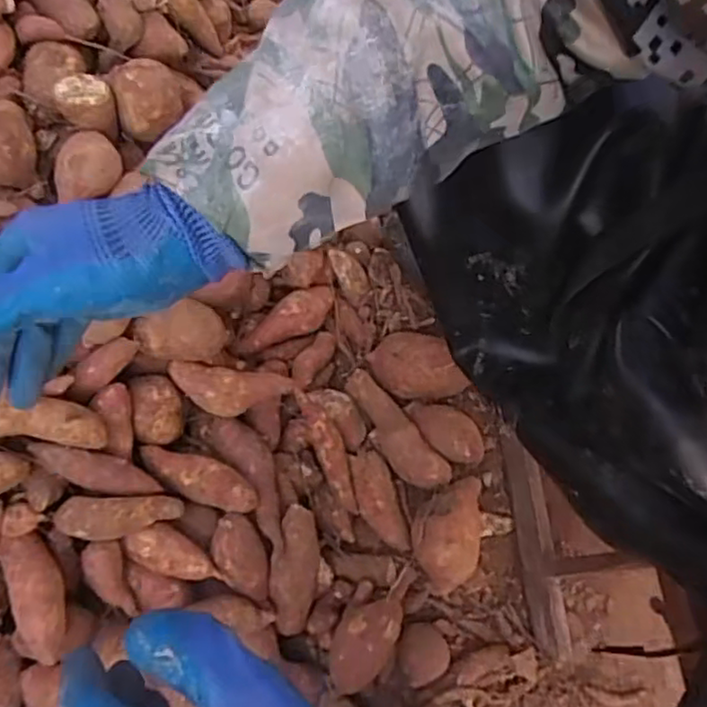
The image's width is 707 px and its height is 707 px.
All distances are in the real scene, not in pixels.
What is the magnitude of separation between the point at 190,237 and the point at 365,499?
0.463 meters

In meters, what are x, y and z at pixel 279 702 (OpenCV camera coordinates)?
(-0.027, 0.126, 0.249)

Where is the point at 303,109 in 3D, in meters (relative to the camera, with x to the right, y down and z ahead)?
(-0.024, -0.117, 0.312)

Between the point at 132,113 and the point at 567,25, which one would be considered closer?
the point at 567,25

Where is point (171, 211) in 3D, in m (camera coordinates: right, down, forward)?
(-0.089, -0.070, 0.321)

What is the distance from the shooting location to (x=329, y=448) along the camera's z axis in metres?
0.701

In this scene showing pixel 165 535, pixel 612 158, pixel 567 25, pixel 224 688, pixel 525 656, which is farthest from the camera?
pixel 525 656

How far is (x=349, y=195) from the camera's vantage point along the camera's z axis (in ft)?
1.108

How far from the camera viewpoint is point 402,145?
0.326 metres

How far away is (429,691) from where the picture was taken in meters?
0.677

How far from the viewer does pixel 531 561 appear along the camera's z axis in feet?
2.433

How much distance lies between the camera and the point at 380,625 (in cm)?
65.6

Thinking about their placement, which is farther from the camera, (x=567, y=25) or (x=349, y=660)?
(x=349, y=660)

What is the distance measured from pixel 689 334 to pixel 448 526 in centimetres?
38.5

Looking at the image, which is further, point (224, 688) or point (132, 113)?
point (132, 113)

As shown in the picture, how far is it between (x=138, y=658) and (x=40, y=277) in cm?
17.1

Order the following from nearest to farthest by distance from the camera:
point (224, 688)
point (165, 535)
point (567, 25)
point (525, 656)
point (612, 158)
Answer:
point (224, 688) < point (567, 25) < point (612, 158) < point (165, 535) < point (525, 656)

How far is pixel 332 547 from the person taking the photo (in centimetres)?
72.4

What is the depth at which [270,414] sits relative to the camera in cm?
72.3

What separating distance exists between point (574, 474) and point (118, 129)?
0.532 m

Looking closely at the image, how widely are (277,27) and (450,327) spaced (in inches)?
11.04

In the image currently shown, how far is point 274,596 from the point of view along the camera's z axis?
649 millimetres

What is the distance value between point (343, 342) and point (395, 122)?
503mm
